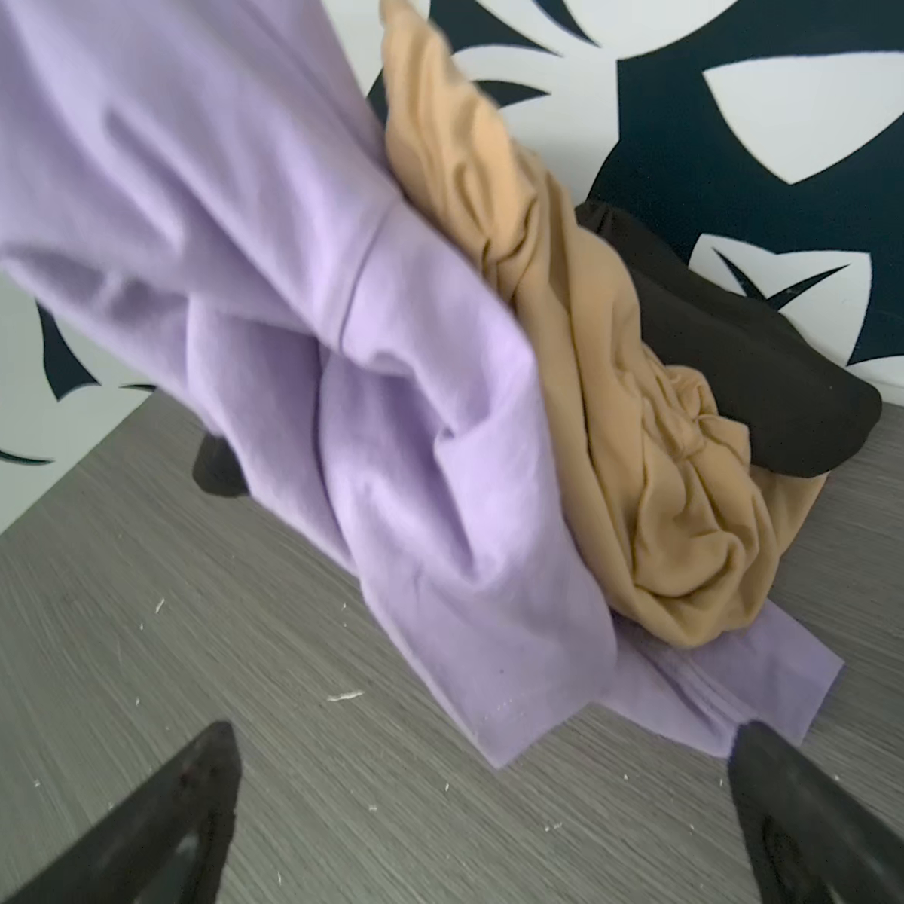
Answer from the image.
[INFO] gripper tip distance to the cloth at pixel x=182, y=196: 13 centimeters.
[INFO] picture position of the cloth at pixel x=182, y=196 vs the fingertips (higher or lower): Higher.
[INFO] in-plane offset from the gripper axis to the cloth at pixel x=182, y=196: 7 centimeters to the left / 9 centimeters up.
